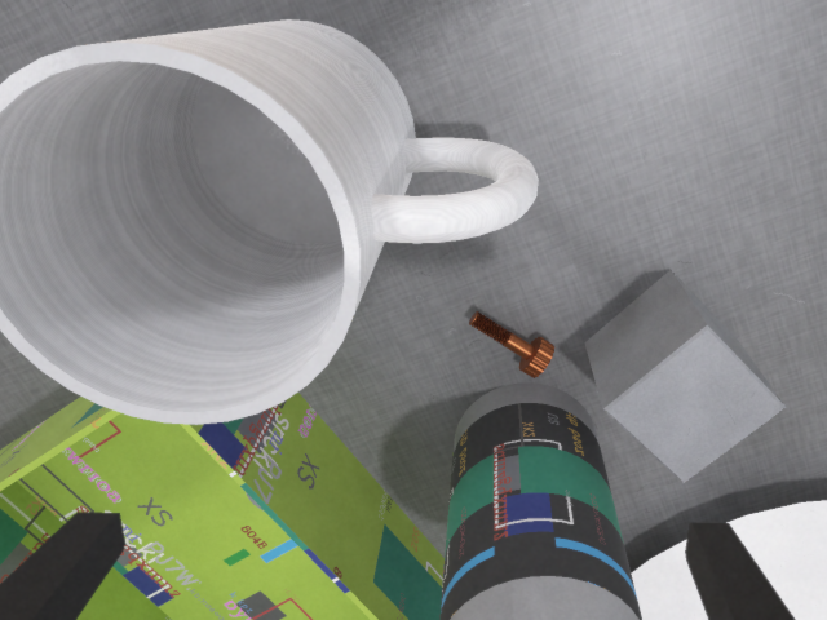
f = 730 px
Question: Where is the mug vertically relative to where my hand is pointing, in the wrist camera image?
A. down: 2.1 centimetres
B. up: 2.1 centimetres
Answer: B.

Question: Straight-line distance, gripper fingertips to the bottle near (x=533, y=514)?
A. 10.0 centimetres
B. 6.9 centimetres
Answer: A.

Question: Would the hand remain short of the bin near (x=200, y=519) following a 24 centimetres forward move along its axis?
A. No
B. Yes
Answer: A.

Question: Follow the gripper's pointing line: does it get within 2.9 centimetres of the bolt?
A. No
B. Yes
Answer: A.

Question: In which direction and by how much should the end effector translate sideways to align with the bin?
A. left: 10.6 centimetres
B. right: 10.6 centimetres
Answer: A.

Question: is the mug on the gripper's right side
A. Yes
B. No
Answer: B.

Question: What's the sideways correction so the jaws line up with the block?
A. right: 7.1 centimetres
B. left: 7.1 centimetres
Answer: A.

